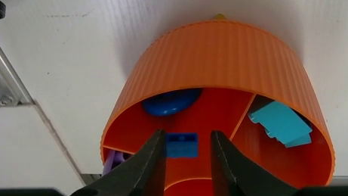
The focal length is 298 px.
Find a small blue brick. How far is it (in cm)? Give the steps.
Position in the image: (181, 145)
Edges: (182, 133), (182, 158)
Apparent size = 158 − 133 = 25 px
Physical size ≈ 1.1 cm
Depth = focal length × physical size / apparent size = 298 × 1.1 / 25 = 13.1 cm
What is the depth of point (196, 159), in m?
0.175
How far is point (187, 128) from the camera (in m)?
0.197
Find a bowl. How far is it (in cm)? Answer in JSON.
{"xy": [210, 56], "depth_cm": 16.6}
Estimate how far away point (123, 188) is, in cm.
7.8
